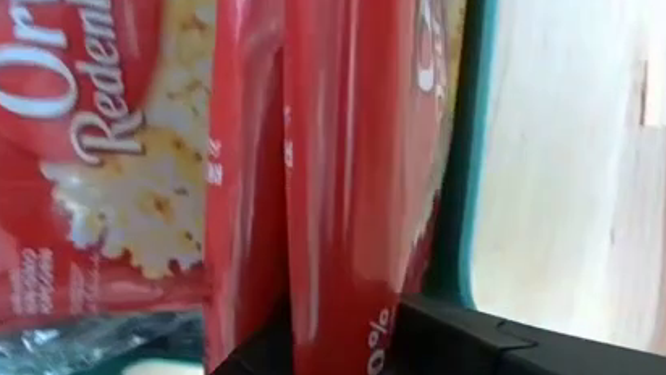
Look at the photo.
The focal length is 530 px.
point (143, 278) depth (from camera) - 115 mm
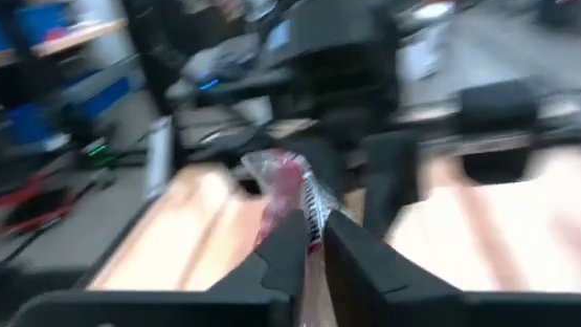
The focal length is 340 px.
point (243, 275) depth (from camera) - 64 mm
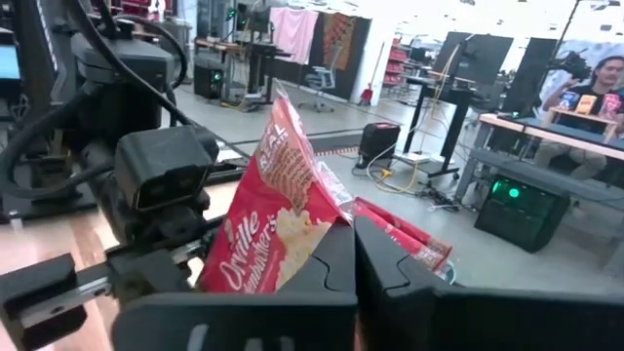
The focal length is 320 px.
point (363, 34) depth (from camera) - 5235 mm
